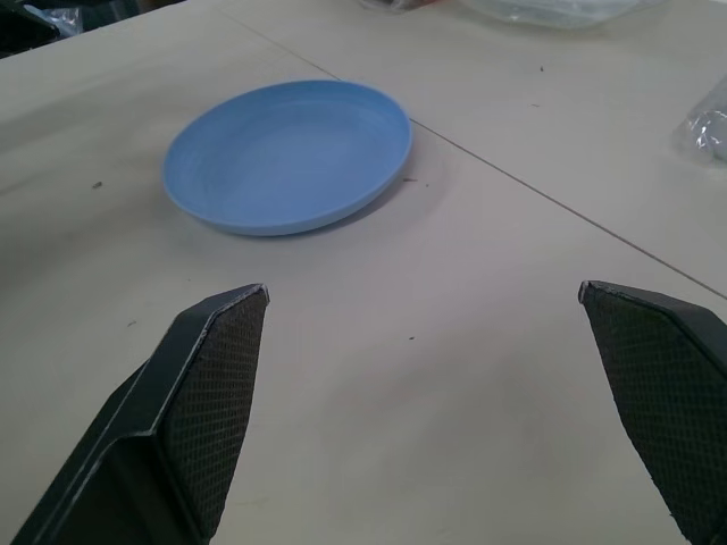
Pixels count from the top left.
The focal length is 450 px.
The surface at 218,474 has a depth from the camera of seven centimetres.
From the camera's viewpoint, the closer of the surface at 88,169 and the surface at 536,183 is the surface at 536,183.
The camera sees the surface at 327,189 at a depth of thirty-four centimetres.
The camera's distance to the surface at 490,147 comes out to thirty-seven centimetres.
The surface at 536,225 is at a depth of thirty-one centimetres.
